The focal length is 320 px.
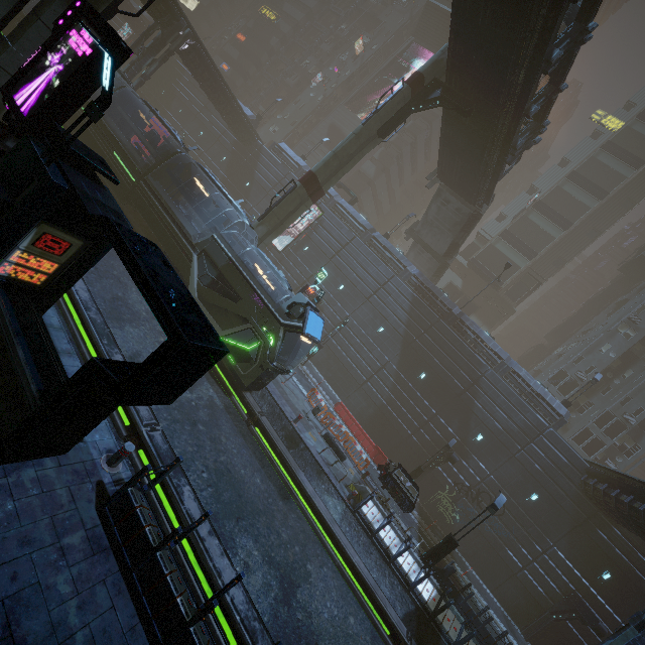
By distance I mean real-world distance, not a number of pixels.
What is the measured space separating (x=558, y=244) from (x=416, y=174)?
30995mm

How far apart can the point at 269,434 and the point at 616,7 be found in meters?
91.2

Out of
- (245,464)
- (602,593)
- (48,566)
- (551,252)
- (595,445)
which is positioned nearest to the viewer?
(48,566)

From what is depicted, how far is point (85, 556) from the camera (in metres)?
5.19

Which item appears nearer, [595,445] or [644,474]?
[595,445]

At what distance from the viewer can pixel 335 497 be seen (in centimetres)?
1500

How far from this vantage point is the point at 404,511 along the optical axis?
54.9 feet

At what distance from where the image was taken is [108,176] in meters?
7.04

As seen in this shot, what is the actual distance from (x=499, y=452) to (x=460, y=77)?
26.9 metres

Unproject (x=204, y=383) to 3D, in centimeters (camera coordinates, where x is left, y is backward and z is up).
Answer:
(532, -1449, -274)

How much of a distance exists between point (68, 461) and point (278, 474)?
9.32 metres

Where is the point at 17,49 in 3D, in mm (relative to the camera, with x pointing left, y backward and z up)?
(8781, -9289, 7852)

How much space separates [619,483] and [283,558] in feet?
73.0

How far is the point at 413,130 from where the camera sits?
5028 cm

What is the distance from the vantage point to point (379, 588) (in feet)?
41.3

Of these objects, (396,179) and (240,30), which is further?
(240,30)

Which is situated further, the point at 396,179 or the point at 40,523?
the point at 396,179

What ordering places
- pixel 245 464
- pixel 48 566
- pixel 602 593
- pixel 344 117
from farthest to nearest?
pixel 344 117 > pixel 602 593 > pixel 245 464 > pixel 48 566

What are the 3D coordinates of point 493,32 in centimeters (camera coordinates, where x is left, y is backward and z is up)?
(-834, -1575, 1415)

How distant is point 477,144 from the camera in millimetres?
22172

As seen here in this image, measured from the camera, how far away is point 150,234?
21.5 m

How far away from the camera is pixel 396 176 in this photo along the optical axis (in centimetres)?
5275

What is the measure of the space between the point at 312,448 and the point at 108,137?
2309 cm
